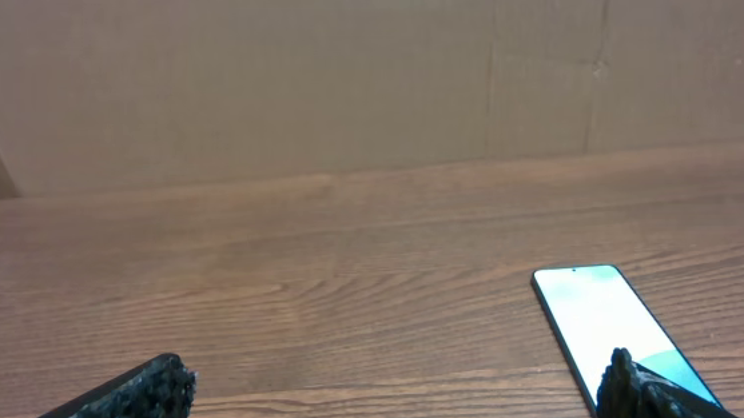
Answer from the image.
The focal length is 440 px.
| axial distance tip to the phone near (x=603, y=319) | 19 cm |
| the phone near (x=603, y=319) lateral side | Right |
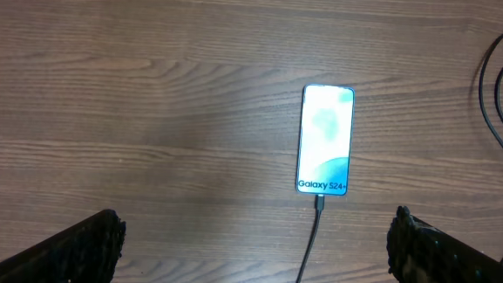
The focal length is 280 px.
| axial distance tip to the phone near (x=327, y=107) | 31 cm |
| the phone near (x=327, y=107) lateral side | Right |
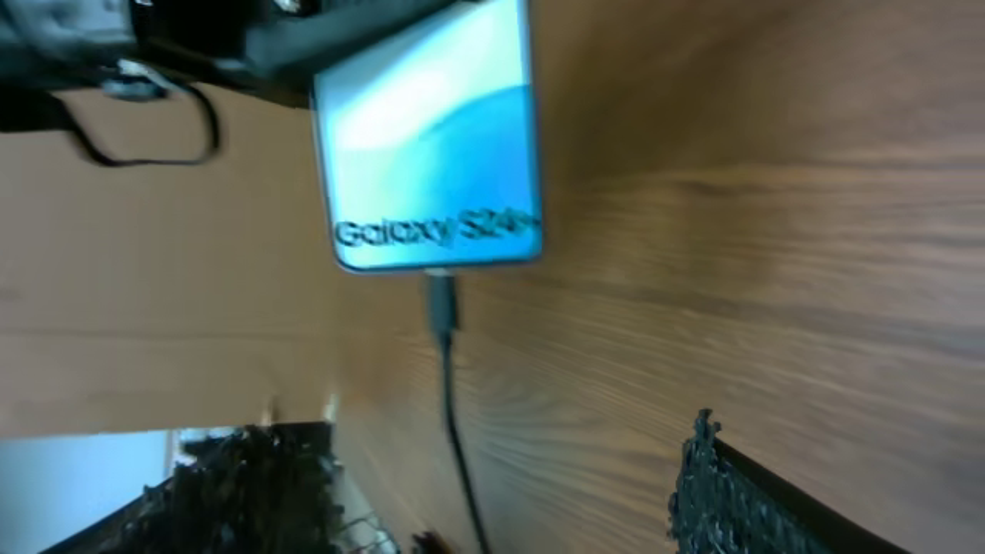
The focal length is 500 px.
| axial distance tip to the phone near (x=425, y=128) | 10 cm |
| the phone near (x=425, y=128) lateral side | Left |
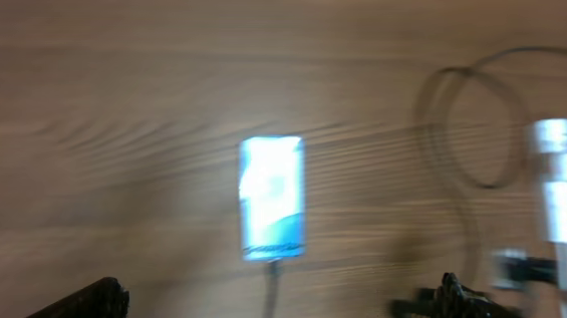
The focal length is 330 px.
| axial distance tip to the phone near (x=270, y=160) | 32 cm |
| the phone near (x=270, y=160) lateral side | Left |
